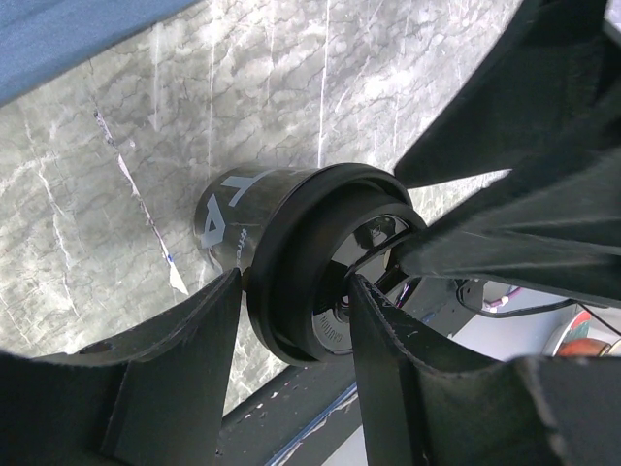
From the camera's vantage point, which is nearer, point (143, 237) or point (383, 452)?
point (383, 452)

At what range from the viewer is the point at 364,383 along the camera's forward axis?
10.3cm

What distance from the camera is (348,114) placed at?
264 millimetres

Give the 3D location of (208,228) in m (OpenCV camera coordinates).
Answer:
(-0.050, -0.003, 0.188)

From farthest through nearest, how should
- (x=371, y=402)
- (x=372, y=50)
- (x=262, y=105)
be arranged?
1. (x=372, y=50)
2. (x=262, y=105)
3. (x=371, y=402)

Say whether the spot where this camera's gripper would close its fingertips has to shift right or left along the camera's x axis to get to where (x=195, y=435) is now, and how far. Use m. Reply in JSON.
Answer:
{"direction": "left", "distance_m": 0.022}

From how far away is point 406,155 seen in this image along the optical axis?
169 mm

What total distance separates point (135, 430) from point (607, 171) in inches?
4.71

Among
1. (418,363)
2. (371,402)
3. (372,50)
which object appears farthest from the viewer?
(372,50)

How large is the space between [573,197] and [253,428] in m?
0.271

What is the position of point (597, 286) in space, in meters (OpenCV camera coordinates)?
(0.092, 0.016, 0.120)

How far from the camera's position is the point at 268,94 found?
0.222 meters

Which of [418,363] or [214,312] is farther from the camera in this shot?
[214,312]

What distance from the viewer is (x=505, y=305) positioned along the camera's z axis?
0.517 metres

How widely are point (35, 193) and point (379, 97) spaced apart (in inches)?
8.73

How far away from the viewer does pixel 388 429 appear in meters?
0.073

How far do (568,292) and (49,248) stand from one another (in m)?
0.213

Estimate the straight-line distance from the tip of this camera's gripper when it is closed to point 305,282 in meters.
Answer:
0.021

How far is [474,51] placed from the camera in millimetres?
334

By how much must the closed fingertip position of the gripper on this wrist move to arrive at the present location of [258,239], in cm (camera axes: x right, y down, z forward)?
(-1.2, -1.6, -1.7)

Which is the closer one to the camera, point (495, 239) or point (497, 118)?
point (495, 239)

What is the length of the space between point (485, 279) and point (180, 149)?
158 millimetres

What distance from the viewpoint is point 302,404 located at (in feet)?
1.039

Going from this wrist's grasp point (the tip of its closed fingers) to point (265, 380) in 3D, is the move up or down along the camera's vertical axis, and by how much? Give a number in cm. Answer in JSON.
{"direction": "down", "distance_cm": 9.1}

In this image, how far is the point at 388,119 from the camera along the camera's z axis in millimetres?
290

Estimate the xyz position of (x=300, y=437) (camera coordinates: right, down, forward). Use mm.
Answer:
(-8, 173, 323)

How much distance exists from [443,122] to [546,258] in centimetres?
6.5
